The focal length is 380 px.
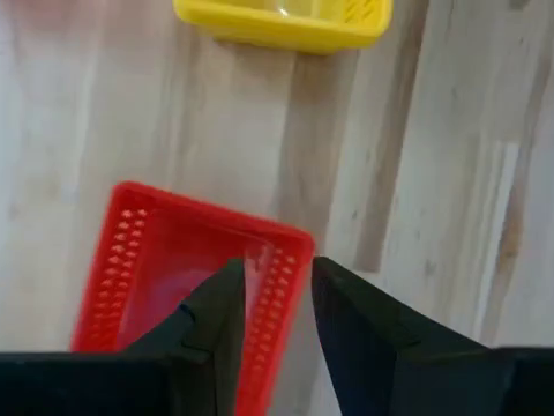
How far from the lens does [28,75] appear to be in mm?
242

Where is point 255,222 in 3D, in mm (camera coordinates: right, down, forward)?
(-12, 8, 206)

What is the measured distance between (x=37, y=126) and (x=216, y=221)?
141mm

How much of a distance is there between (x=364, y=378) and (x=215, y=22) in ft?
0.667

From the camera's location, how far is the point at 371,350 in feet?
0.226

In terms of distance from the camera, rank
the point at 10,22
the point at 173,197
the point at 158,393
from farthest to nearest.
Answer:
the point at 10,22 > the point at 173,197 > the point at 158,393

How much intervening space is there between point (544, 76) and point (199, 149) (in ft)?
0.854

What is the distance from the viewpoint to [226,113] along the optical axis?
261 mm

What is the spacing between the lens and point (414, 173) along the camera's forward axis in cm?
28.1

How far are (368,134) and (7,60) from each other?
256 mm

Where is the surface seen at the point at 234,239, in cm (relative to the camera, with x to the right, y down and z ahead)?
(-3.0, 2.2, 26.0)

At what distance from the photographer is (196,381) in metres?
0.046

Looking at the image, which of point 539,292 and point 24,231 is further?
point 539,292

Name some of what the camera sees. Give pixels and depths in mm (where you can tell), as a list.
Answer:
- yellow basket (283, 21): 201 mm
- red basket (180, 295)

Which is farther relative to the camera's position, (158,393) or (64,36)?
(64,36)

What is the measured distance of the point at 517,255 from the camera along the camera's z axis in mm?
295

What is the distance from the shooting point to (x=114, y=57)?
0.249 meters

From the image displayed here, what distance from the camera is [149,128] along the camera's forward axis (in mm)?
254
